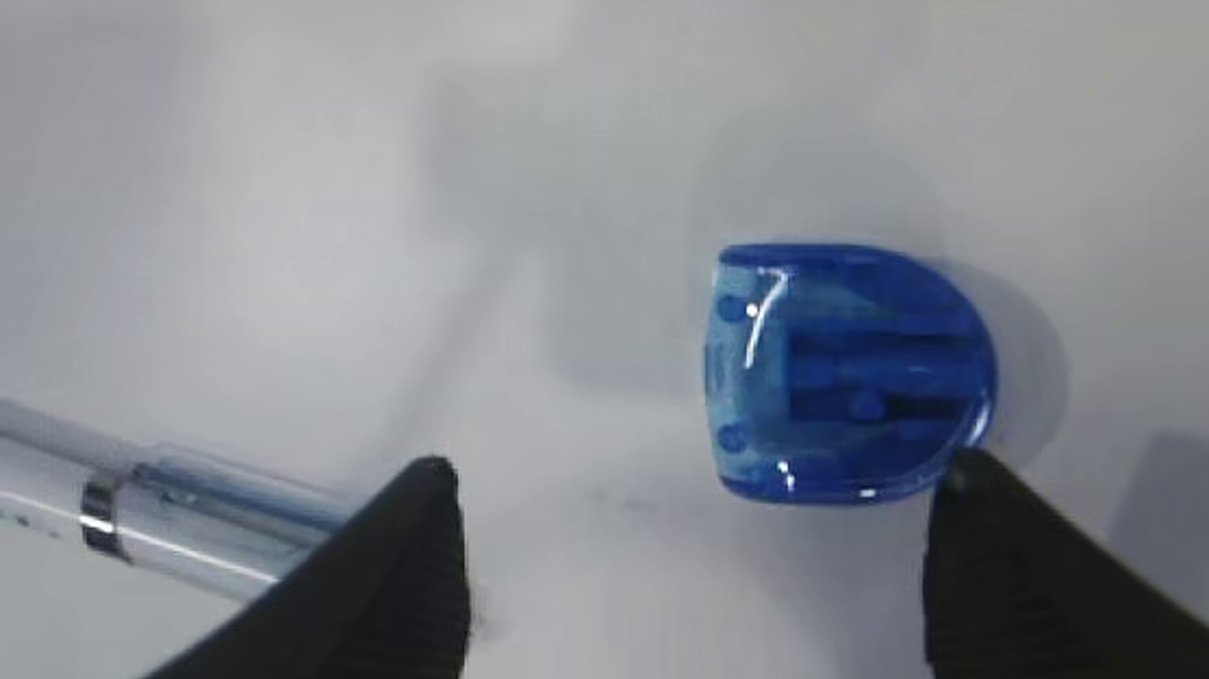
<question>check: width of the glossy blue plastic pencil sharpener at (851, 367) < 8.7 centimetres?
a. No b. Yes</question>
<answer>b.</answer>
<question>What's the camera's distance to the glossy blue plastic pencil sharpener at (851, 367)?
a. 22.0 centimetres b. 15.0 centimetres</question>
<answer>b.</answer>
